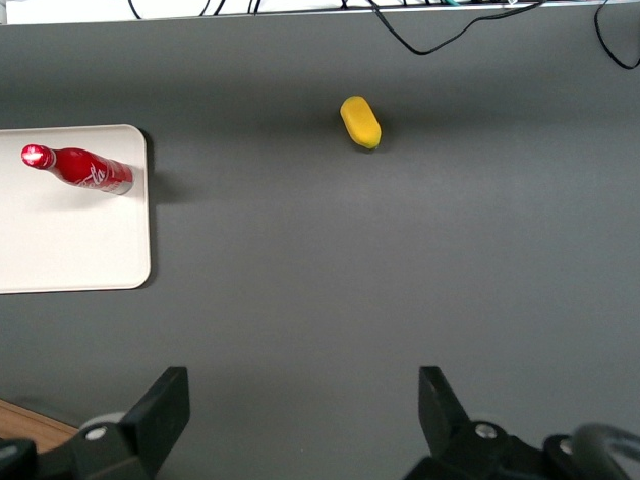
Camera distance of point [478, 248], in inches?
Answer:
~25.1 inches
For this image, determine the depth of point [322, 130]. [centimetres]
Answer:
~64.1 centimetres
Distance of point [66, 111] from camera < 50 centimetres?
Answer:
no
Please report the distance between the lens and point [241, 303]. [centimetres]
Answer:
~64.3 centimetres
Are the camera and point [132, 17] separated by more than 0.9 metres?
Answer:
no
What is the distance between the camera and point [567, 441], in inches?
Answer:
~3.5 inches
